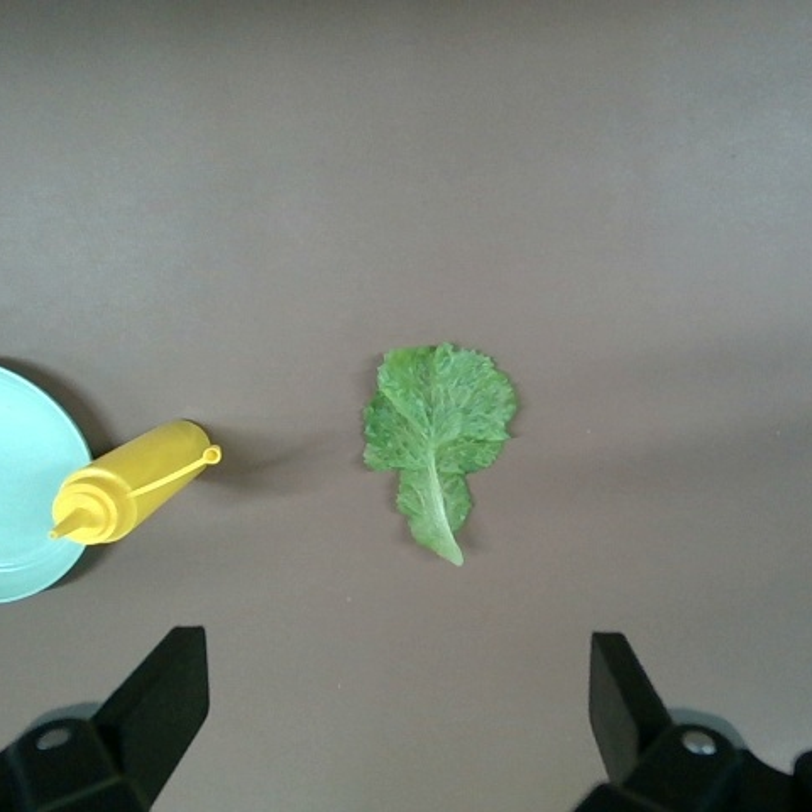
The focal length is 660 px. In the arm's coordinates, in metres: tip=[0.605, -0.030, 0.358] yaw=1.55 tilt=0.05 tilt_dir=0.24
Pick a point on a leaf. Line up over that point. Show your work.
Leaf: pixel (440, 406)
Going straight down, the gripper lands at: (422, 412)
Gap right in the image ≈ 0.014 m
Gap up in the image ≈ 0.003 m
Image right, in the arm's axes = (cos(yaw), sin(yaw)) = (cos(1.55), sin(1.55)) = (0.021, 1.000)
Image up, in the arm's axes = (-sin(yaw), cos(yaw)) = (-1.000, 0.021)
Move = gap right × image right + gap up × image up = 0.014 × (0.021, 1.000) + 0.003 × (-1.000, 0.021) = (-0.003, 0.014) m
Goal = tip + move = (0.605, -0.030) + (-0.003, 0.014) = (0.602, -0.016) m
Distance to move = √((-0.003)² + 0.014²) = 0.014 m
Lined up to begin with (within 0.02 m)? 0.014 < 0.02, so yes
